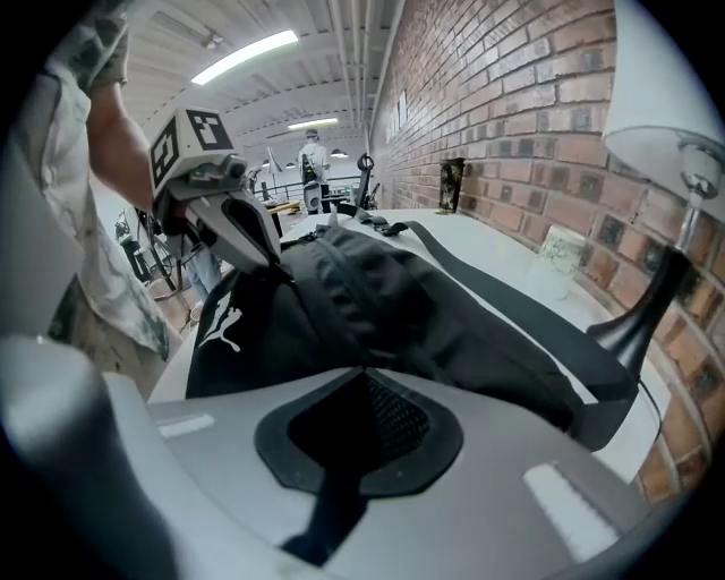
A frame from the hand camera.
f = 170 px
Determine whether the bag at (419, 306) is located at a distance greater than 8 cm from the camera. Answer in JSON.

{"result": true}

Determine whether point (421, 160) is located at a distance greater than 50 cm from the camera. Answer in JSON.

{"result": true}

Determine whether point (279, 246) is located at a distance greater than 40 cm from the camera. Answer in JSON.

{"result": false}

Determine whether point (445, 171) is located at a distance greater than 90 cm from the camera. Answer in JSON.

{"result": false}

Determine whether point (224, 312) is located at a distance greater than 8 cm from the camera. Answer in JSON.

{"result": true}

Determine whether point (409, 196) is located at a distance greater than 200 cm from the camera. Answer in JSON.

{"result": false}

